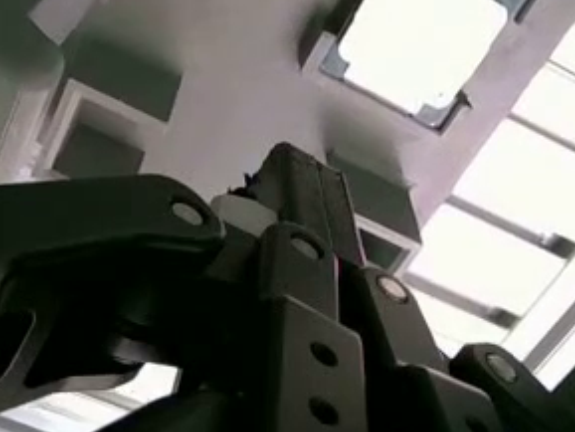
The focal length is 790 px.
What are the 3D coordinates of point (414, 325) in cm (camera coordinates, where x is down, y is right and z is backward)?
(1.7, 2.0, -12.5)

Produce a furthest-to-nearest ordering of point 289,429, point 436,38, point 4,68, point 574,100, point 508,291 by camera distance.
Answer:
point 508,291
point 574,100
point 436,38
point 4,68
point 289,429

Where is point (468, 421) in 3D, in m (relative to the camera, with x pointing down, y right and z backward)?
(0.026, 0.023, -0.100)

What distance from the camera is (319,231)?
5.60 inches

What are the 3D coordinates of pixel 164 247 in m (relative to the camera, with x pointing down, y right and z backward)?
(0.004, -0.017, -0.108)

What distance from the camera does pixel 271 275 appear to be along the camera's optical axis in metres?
0.11

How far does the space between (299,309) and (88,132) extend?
194mm

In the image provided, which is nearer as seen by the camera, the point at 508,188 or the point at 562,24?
the point at 562,24

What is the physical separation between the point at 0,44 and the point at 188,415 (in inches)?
3.05

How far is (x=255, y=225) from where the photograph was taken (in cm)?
13.6

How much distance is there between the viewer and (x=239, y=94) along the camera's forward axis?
0.28 m

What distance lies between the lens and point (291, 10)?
0.27m

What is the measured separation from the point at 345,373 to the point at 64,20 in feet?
0.44

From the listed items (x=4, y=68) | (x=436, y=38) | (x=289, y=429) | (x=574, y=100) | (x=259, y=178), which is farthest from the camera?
(x=574, y=100)

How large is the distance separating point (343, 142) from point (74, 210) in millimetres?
193

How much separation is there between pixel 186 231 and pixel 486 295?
24.3 cm

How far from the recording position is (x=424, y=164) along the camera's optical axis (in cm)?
29.5

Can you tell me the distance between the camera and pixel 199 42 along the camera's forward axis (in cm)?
27.0

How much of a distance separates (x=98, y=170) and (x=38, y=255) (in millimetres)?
179

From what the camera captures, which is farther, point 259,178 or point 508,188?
point 508,188

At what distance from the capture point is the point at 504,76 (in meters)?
0.28

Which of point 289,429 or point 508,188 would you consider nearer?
point 289,429

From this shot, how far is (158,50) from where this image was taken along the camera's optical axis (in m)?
0.27
